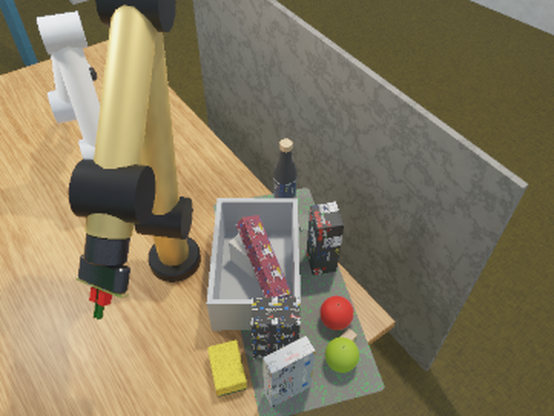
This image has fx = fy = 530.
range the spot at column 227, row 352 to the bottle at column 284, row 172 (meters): 0.5
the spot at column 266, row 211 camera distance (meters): 1.3
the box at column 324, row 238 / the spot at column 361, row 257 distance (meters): 0.7
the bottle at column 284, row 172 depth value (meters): 1.3
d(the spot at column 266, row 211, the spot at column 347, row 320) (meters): 0.3
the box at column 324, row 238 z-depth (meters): 1.2
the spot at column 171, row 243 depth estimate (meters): 1.2
